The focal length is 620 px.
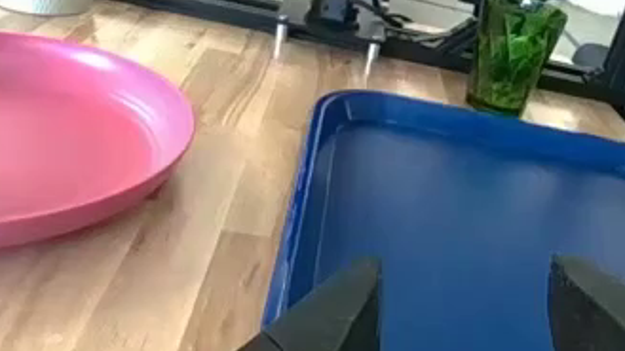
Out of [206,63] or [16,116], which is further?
[206,63]

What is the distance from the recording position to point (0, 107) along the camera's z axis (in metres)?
0.475

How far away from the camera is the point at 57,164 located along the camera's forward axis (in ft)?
1.407

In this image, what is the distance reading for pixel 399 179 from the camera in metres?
0.480

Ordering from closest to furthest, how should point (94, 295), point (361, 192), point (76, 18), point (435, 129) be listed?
point (94, 295), point (361, 192), point (435, 129), point (76, 18)

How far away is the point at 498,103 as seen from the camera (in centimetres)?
63.1

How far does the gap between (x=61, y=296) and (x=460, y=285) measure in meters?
0.218

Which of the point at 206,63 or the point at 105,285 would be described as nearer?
the point at 105,285

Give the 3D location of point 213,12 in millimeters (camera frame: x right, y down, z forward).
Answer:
(-111, -190, 745)

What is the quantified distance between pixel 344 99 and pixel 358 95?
1.4cm

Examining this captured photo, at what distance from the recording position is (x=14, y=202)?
388 millimetres

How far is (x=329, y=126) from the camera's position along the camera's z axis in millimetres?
526

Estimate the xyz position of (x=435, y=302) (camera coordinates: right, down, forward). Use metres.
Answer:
(0.073, 0.075, 0.354)

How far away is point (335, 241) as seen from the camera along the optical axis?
395mm

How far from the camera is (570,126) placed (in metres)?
0.647

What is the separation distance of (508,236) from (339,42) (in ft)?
1.216

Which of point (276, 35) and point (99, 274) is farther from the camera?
point (276, 35)

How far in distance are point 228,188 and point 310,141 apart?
0.069 meters

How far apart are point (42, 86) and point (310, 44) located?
1.036 feet

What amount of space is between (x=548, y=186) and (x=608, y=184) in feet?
0.235

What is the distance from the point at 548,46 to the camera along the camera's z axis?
60.3 cm

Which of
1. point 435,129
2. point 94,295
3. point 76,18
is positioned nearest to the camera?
point 94,295

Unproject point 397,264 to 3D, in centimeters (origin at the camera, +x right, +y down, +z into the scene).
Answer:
(5.4, 5.6, 38.3)
